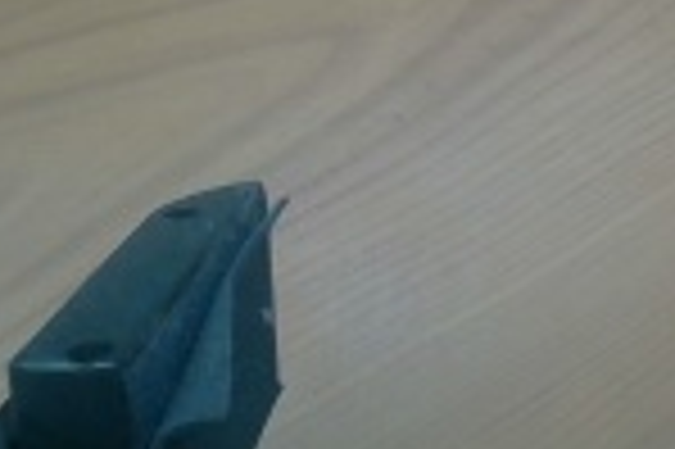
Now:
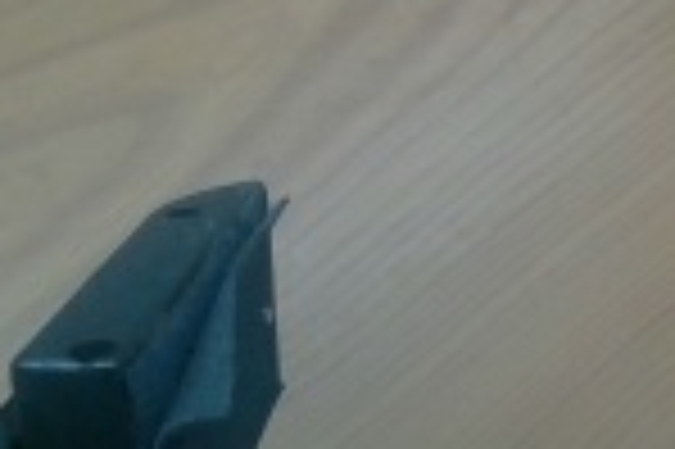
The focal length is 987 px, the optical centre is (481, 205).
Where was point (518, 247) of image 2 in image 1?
[651, 174]
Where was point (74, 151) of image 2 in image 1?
[284, 64]
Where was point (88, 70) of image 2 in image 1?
[297, 2]
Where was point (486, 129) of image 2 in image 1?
[628, 78]
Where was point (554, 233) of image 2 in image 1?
out of view
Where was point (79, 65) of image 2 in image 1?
out of view
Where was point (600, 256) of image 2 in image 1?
out of view
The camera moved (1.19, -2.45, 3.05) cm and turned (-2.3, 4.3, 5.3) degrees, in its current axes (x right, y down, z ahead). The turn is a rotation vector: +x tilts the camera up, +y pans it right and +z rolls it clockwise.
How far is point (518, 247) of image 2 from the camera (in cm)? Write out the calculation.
Same point in image 1: (651, 174)
Lens distortion: small
Corrected for the turn = (651, 174) rotated by (2.3, -4.3, -5.3) degrees = (571, 123)
Disparity in y = 123 − 247 = -124 px
Pixels from centre = 123 − 205 = -82 px
Depth = (focal length × move down − pixels from centre × move ahead) ÷ disparity = (987 × (-2.45) − (-82) × 3.05) ÷ (-124) = (-2418.15 − (-250.1)) ÷ (-124) = -2168.05 ÷ (-124) = 17.5 cm
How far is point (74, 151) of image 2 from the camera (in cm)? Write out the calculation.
Same point in image 1: (284, 64)
Lens distortion: small
Corrected for the turn = (284, 64) rotated by (2.3, -4.3, -5.3) degrees = (190, 43)
Disparity in x = 190 − 74 = 116 px
Pixels from centre = 190 − 481 = -291 px
Depth = (focal length × move right − pixels from centre × move ahead) ÷ disparity = (987 × 1.19 − (-291) × 3.05) ÷ 116 = (1174.53 − (-887.55)) ÷ 116 = 2062.08 ÷ 116 = 17.8 cm
